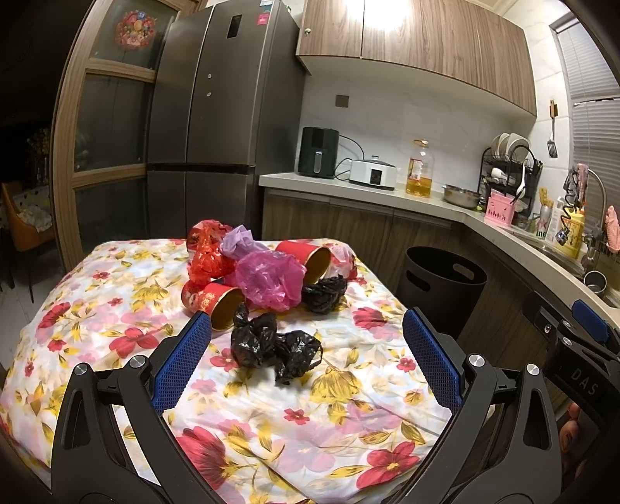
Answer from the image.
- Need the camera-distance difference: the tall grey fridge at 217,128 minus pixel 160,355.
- 841 mm.
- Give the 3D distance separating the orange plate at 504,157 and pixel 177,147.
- No orange plate in this image.
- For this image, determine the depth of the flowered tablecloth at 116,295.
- 313 mm.
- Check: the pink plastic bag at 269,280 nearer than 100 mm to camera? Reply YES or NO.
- NO.
